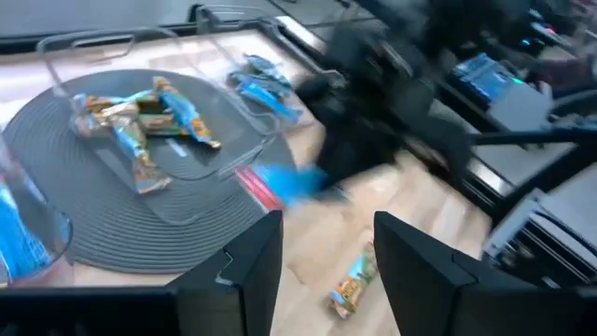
(1) How far away from the viewer does the spot at [61, 173] sit? Tell me briefly.
Solution: The camera is 35.1cm from the spot at [61, 173].
(2) Judging by depth only, is the spot at [132, 244] nearer to the viewer than the spot at [233, 78]? Yes or no?
Solution: Yes
(3) In this image, which is closer: the spot at [354, 201] or the spot at [7, 235]? Tell me briefly.
Solution: Closer: the spot at [7, 235]
